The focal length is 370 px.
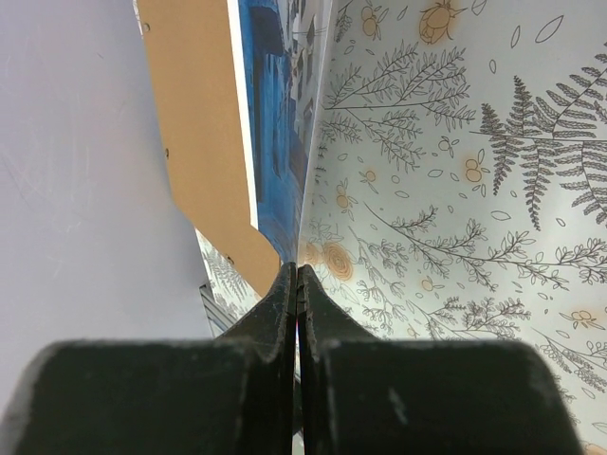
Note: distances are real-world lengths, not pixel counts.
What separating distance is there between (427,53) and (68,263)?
1.963 ft

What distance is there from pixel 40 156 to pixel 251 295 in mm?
355

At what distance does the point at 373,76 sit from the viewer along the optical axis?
0.24 metres

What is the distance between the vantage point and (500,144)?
192 mm

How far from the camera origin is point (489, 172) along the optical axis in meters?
0.20

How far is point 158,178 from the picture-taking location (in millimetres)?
631

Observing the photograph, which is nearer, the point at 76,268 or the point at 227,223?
the point at 227,223

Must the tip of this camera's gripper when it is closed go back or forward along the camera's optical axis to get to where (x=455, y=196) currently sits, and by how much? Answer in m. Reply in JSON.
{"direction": "forward", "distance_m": 0.075}

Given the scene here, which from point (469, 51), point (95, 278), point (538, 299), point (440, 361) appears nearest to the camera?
point (440, 361)

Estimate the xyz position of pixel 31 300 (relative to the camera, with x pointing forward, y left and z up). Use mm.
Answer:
(563, 414, -109)

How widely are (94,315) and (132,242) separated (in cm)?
14.1

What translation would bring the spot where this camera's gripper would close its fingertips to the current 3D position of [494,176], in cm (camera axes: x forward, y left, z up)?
(5.2, -10.7, 4.6)

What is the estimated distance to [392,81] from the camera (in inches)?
8.95

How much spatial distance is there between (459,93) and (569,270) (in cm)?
10.9

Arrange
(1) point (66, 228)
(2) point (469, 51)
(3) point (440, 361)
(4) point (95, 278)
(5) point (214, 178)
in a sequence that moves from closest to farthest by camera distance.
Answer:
(3) point (440, 361) → (2) point (469, 51) → (5) point (214, 178) → (1) point (66, 228) → (4) point (95, 278)

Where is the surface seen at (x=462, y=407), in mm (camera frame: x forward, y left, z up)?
(30, -13, -15)

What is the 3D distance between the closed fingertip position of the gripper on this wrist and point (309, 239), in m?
0.22

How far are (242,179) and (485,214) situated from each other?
0.28 m

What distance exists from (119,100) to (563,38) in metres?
0.57

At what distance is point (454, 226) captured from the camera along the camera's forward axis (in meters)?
0.23

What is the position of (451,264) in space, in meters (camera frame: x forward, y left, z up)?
(0.246, -0.100, -0.024)

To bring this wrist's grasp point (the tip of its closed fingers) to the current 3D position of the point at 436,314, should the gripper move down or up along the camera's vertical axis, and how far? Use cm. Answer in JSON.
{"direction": "down", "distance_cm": 4.5}

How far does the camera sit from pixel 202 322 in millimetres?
784

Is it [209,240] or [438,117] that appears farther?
[209,240]

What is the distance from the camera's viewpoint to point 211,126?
16.90 inches

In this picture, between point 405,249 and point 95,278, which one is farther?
point 95,278

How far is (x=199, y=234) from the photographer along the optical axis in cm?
62.1
